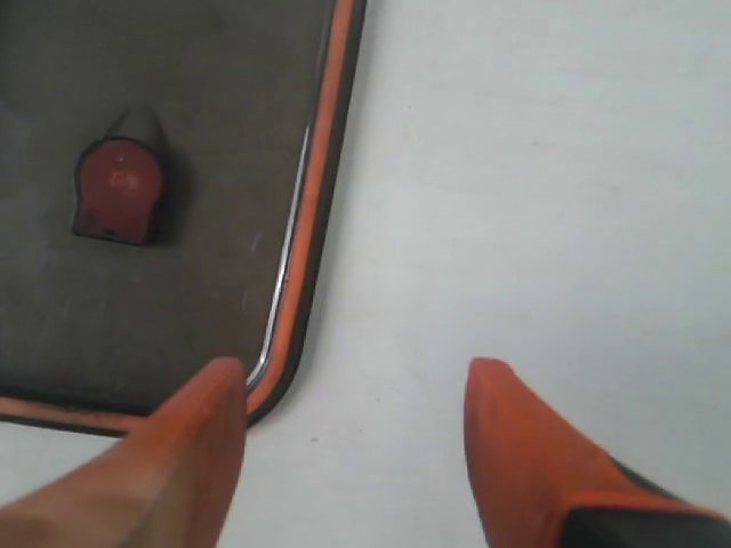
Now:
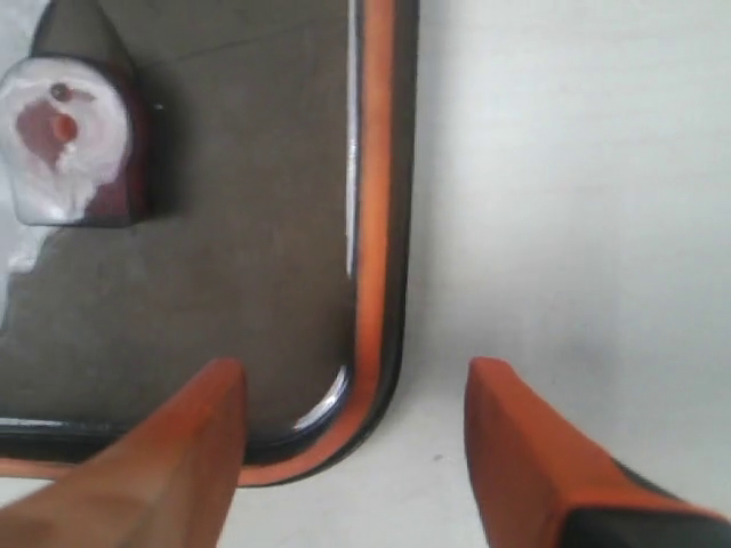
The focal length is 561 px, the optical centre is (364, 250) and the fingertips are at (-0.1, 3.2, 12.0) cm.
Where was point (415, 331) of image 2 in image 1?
[313, 337]
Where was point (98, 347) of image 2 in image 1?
[94, 328]
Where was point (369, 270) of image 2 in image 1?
[291, 288]
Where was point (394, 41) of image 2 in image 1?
[326, 162]
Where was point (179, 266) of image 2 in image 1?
[166, 278]
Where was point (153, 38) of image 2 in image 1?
[184, 140]
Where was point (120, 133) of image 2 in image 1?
[154, 188]
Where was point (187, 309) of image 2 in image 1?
[165, 309]
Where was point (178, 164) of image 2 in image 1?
[180, 214]
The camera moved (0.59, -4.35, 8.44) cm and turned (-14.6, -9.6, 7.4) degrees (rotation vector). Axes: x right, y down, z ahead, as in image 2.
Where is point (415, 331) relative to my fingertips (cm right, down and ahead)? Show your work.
Same point in image 1: (313, 337)
Lens distortion: small
Without the rotation = (313, 337) rotated by (14.6, 9.6, -7.4) degrees = (410, 193)
Disparity in y = 193 - 331 = -138 px
Pixels from centre = 193 - 250 = -57 px
Depth = (focal length · move down - pixels from centre · move ahead) / disparity = (561 · (-4.35) - (-57) · 8.44) / (-138) = (-2440.35 - (-481.08)) / (-138) = -1959.27 / (-138) = 14.2 cm
Right of the camera = (x - centre x) · depth / focal length = (415 - 364) · 14.2 / 561 = 1.3 cm
Down from the camera = (y - centre y) · depth / focal length = (331 - 250) · 14.2 / 561 = 2.1 cm
From the fingertips = (right, down, depth) - fingertips = (1.3, 2.1, 14.2) - (-0.1, 3.2, 12.0) = (1.4, -1.1, 2.2) cm
Between the fingers? no
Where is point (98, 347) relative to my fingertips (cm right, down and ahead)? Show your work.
Same point in image 1: (94, 328)
Lens distortion: small
Without the rotation = (94, 328) rotated by (14.6, 9.6, -7.4) degrees = (206, 210)
Disparity in y = 210 - 347 = -137 px
Pixels from centre = 210 - 250 = -40 px
Depth = (focal length · move down - pixels from centre · move ahead) / disparity = (561 · (-4.35) - (-40) · 8.44) / (-137) = (-2440.35 - (-337.6)) / (-137) = -2102.75 / (-137) = 15.3 cm
Right of the camera = (x - centre x) · depth / focal length = (98 - 364) · 15.3 / 561 = -7.3 cm
Down from the camera = (y - centre y) · depth / focal length = (347 - 250) · 15.3 / 561 = 2.6 cm
From the fingertips = (right, down, depth) - fingertips = (-7.3, 2.6, 15.3) - (-0.1, 3.2, 12.0) = (-7.2, -0.6, 3.3) cm
Between the fingers? no
